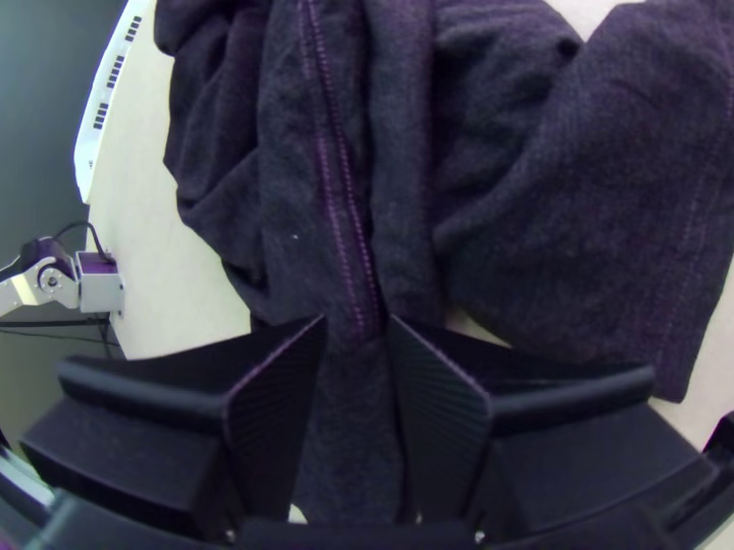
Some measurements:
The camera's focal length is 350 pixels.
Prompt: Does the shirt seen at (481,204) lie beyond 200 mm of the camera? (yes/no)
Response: no

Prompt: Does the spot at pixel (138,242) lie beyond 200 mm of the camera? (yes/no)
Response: yes

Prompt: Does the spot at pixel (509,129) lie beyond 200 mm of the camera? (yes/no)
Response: no

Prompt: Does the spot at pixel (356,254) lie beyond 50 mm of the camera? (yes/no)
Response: yes

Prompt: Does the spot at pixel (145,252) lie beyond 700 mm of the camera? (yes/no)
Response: no

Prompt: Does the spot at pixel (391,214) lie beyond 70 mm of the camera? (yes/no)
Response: yes

